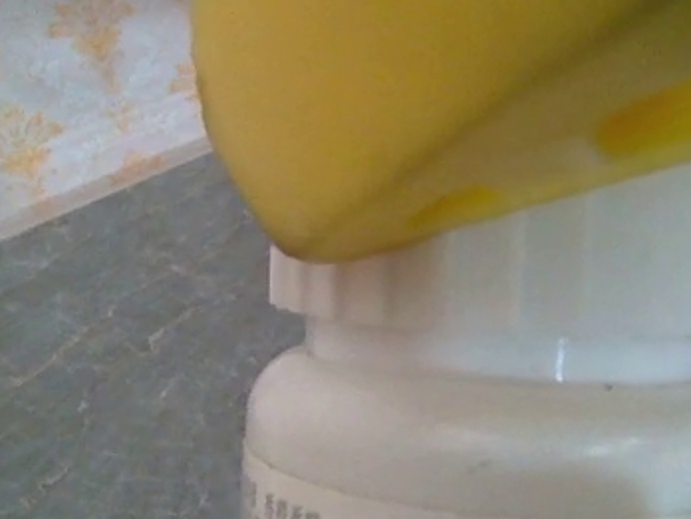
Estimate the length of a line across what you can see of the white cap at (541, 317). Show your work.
Physical size ≈ 1.3 cm
Endpoints: (518, 214), (555, 379)
Apparent size = √((555 - 518)² + (379 - 214)²) = 169 px
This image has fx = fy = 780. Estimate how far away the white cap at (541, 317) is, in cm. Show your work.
Depth = focal length · physical size / apparent size = 780 · 1.3 / 169 = 6.0 cm
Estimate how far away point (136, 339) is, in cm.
41.6
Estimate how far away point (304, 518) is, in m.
0.06
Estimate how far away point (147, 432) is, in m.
0.37
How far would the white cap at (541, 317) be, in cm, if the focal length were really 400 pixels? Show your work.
Depth = focal length · physical size / apparent size = 400 · 1.3 / 169 = 3.1 cm
